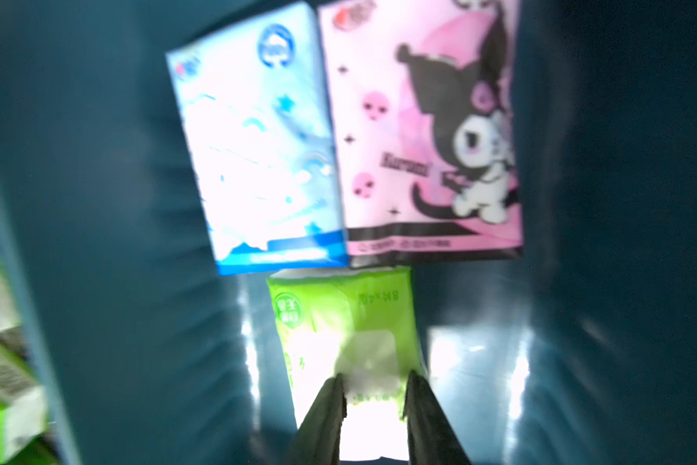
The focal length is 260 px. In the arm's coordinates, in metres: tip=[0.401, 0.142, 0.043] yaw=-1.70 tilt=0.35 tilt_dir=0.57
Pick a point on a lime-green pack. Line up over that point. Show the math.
Lime-green pack: at (345, 321)
Where the gripper would land: (373, 387)
Gap right in the picture ~ -0.009 m
Gap up in the picture ~ 0.025 m
Picture right, in the arm's axes = (cos(yaw), sin(yaw)) = (cos(-1.70), sin(-1.70)) = (-0.129, -0.992)
Picture up, in the arm's axes = (-sin(yaw), cos(yaw)) = (0.992, -0.129)
Move = gap right * picture right + gap up * picture up = -0.009 * (-0.129, -0.992) + 0.025 * (0.992, -0.129) = (0.026, 0.006) m
Goal = tip + move = (0.401, 0.142) + (0.026, 0.006) = (0.427, 0.148) m
Length of the move = sqrt(0.026**2 + 0.006**2) = 0.027 m
Lined up already (within 0.02 m)? 0.027 >= 0.02, so no
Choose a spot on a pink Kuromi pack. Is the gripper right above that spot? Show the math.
Pink Kuromi pack: at (426, 130)
Where the gripper would land: (373, 387)
Gap right in the picture ~ 0.015 m
Gap up in the picture ~ 0.081 m
Picture right, in the arm's axes = (cos(yaw), sin(yaw)) = (cos(-1.70), sin(-1.70)) = (-0.129, -0.992)
Picture up, in the arm's axes = (-sin(yaw), cos(yaw)) = (0.992, -0.129)
Move = gap right * picture right + gap up * picture up = 0.015 * (-0.129, -0.992) + 0.081 * (0.992, -0.129) = (0.078, -0.025) m
Goal = tip + move = (0.401, 0.142) + (0.078, -0.025) = (0.479, 0.117) m
Length of the move = sqrt(0.078**2 + (-0.025)**2) = 0.082 m
Lined up (within 0.02 m)? 0.082 >= 0.02, so no
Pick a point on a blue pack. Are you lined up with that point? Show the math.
Blue pack: at (260, 149)
Where the gripper would land: (373, 387)
Gap right in the picture ~ -0.037 m
Gap up in the picture ~ 0.077 m
Picture right, in the arm's axes = (cos(yaw), sin(yaw)) = (cos(-1.70), sin(-1.70)) = (-0.129, -0.992)
Picture up, in the arm's axes = (-sin(yaw), cos(yaw)) = (0.992, -0.129)
Move = gap right * picture right + gap up * picture up = -0.037 * (-0.129, -0.992) + 0.077 * (0.992, -0.129) = (0.081, 0.027) m
Goal = tip + move = (0.401, 0.142) + (0.081, 0.027) = (0.482, 0.169) m
Length of the move = sqrt(0.081**2 + 0.027**2) = 0.085 m
Lined up (within 0.02 m)? 0.085 >= 0.02, so no
